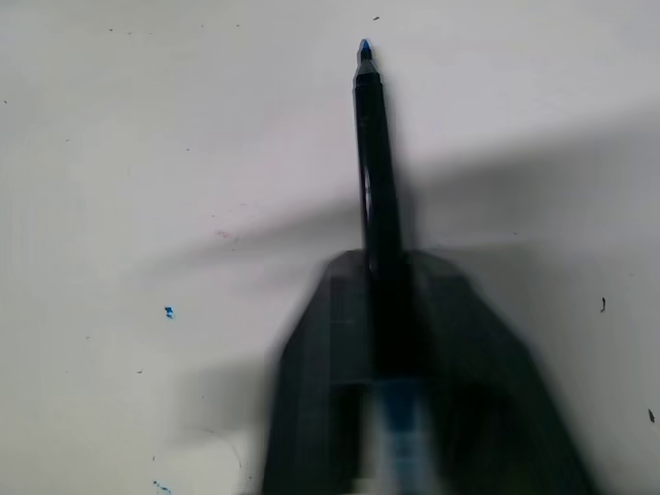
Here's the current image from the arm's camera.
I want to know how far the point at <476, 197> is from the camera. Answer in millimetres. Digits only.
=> 103
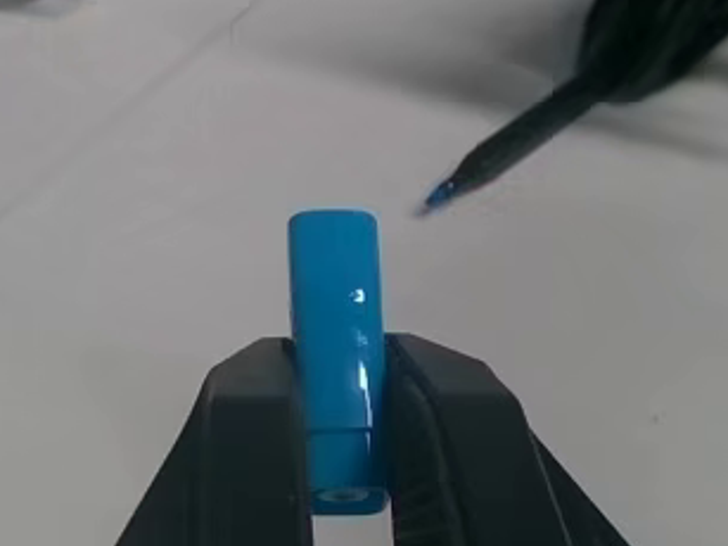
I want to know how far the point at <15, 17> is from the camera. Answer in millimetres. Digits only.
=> 405
